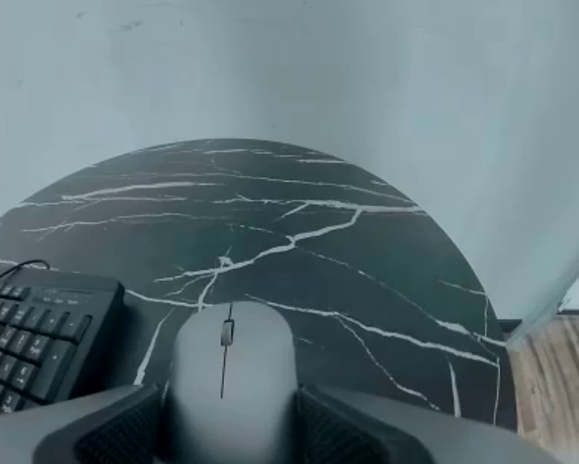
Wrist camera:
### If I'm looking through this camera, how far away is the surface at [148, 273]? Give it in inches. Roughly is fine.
Estimated at 6 inches.

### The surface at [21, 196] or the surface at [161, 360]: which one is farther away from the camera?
The farther one is the surface at [21, 196].

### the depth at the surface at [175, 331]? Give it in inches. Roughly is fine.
It's about 5 inches away.

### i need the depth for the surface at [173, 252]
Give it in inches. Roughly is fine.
Approximately 7 inches.

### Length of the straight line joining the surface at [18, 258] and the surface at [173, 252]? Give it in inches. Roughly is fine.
roughly 9 inches

